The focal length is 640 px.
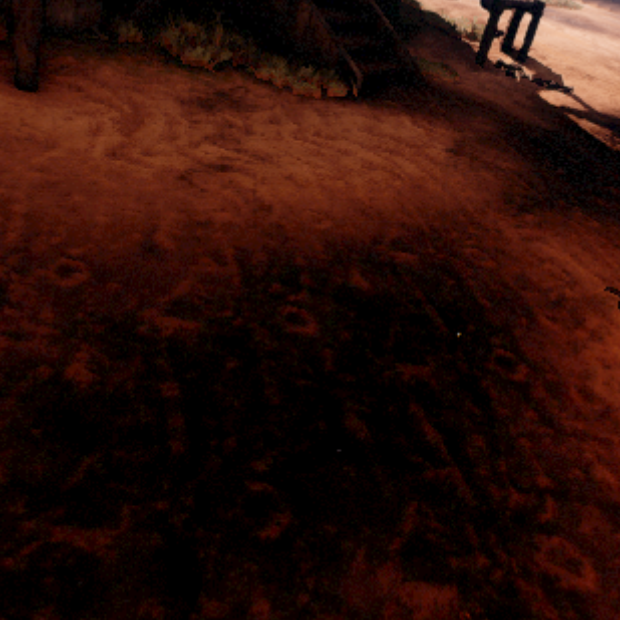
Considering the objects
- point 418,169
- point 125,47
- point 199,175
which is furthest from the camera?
point 125,47

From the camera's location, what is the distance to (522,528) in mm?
2214

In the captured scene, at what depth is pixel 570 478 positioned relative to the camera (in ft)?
7.95

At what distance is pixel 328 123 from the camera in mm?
5155

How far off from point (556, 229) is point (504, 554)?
282 cm

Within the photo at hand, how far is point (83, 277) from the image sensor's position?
2816 millimetres

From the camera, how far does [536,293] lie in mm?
3527

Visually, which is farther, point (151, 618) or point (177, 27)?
point (177, 27)

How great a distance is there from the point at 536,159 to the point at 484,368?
3.37 m

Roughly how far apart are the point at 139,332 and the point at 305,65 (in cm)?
451

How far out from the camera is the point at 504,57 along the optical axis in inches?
369

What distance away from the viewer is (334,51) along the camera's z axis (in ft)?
19.8

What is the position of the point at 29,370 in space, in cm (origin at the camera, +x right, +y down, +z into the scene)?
(-96, 19, 237)

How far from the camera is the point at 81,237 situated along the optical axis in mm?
3095

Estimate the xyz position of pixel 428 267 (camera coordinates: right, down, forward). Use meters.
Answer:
(0.67, -0.25, 3.53)

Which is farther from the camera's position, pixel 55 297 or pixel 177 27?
pixel 177 27

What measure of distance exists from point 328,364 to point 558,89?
732 cm

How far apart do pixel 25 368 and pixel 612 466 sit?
2.23 metres

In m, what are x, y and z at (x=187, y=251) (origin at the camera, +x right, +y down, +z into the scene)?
(-0.58, -0.30, 3.17)

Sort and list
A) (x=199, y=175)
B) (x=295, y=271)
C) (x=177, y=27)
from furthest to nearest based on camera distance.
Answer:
(x=177, y=27), (x=199, y=175), (x=295, y=271)

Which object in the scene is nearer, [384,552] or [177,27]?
[384,552]

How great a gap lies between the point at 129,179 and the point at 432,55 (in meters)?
6.02

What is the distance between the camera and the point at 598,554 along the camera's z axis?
2.18m
